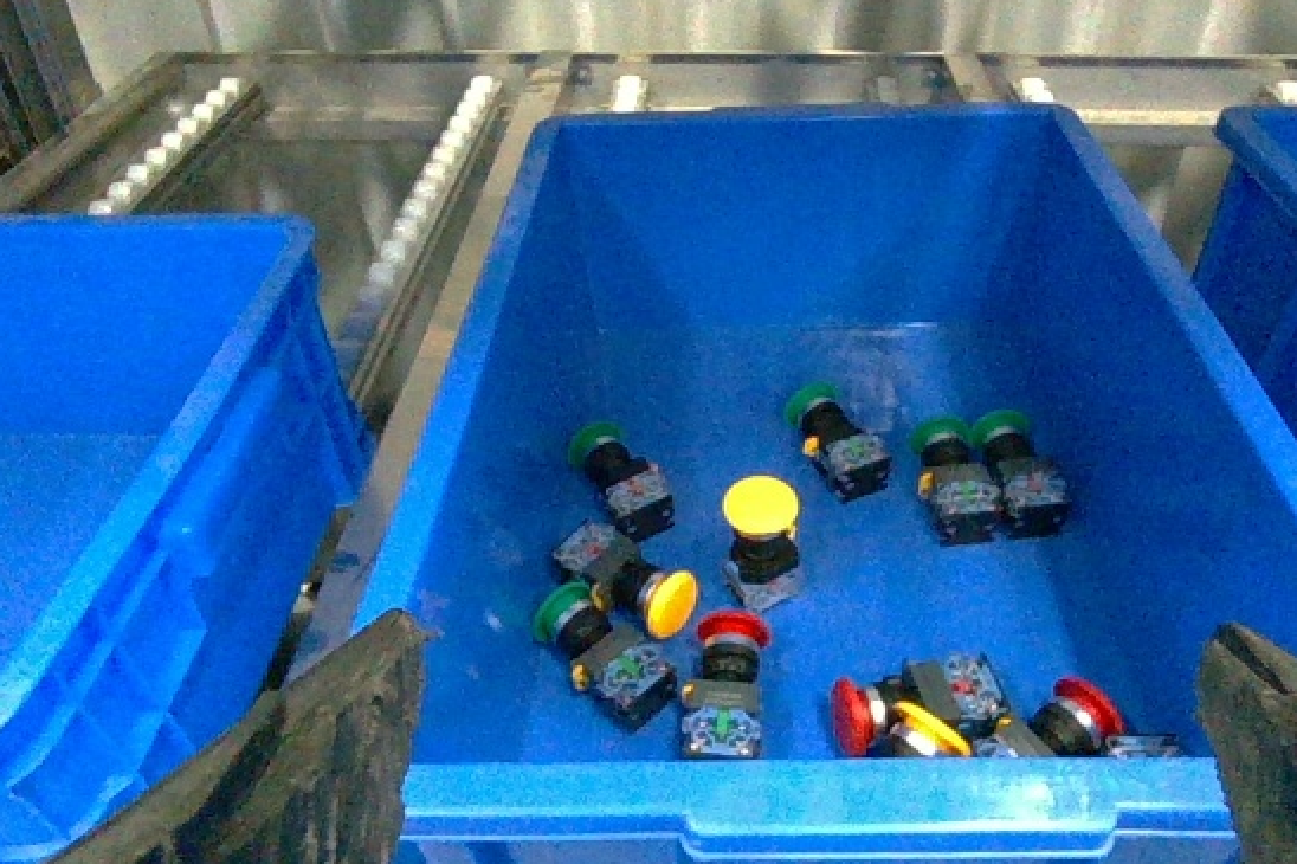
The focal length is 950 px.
the yellow cap at pixel column 763, row 505 real width (mm):
42
camera range to the yellow cap at pixel column 763, row 505 (mm):
527
